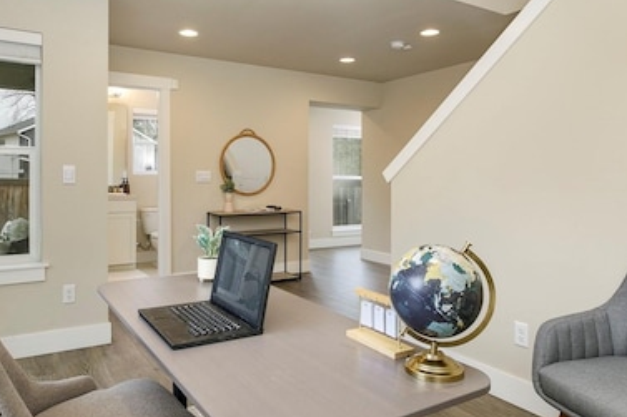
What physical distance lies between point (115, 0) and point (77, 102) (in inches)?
32.8

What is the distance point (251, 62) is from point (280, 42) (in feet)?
2.87

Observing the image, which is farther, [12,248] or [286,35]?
[286,35]

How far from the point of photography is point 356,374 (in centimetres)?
118

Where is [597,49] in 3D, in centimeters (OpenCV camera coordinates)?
(129, -74, 215)

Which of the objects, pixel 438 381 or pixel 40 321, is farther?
pixel 40 321

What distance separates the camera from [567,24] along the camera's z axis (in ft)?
7.36

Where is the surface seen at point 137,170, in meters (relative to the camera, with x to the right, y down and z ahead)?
(-2.33, -0.52, 6.04)

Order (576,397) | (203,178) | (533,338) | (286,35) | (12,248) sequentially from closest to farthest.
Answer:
(576,397), (533,338), (12,248), (286,35), (203,178)

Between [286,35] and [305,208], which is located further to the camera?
[305,208]

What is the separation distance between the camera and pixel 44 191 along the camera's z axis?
305 cm

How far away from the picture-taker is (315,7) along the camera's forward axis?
11.4 ft

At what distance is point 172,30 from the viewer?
3.99 m

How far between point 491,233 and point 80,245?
8.75 ft

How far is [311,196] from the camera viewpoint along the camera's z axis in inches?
318

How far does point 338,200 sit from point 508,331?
5991 mm

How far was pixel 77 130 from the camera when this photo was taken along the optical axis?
10.3 ft

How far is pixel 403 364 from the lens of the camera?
1.26 m

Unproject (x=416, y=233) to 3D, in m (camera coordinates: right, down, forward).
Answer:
(0.66, 0.15, 3.10)

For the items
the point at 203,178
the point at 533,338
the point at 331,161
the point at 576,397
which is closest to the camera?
the point at 576,397

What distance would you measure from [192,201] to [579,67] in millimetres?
3885

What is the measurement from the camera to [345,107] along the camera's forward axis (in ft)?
20.8

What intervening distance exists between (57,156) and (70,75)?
0.56 meters
